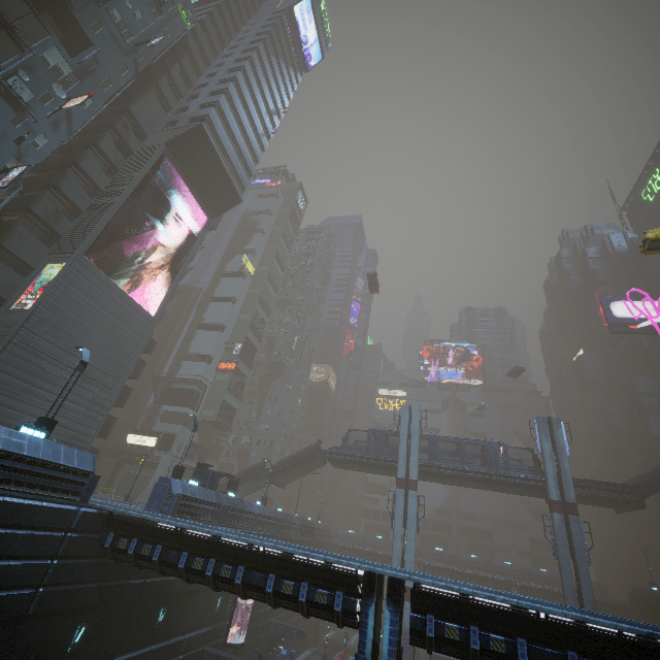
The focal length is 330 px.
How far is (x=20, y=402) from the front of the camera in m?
21.5

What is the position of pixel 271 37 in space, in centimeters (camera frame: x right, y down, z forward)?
(-837, -4200, 4741)

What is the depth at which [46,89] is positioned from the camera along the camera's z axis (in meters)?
24.0

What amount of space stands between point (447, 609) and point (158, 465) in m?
44.2

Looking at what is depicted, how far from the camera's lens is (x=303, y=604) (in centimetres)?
1200

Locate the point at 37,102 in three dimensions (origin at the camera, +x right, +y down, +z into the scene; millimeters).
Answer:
(-20764, -16150, 23438)

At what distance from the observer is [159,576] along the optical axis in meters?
18.8

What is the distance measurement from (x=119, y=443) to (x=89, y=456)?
39228 millimetres

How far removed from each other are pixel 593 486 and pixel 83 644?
3955 centimetres

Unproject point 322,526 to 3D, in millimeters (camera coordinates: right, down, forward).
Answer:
(-1173, 29784, 50031)

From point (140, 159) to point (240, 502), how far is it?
108 feet

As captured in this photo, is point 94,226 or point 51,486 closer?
point 51,486

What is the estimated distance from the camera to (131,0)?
30484 mm

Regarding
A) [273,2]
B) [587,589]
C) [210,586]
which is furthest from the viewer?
[273,2]

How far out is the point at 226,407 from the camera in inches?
2103

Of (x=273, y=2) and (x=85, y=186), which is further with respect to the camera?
(x=273, y=2)

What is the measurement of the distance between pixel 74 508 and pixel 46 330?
14604 millimetres

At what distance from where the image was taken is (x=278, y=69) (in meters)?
49.9

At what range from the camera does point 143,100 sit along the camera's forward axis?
33.8 m

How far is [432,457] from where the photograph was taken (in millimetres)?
36188

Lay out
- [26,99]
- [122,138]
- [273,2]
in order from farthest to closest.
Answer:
[273,2] > [122,138] > [26,99]

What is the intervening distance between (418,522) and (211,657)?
19.8m

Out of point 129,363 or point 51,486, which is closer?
point 51,486
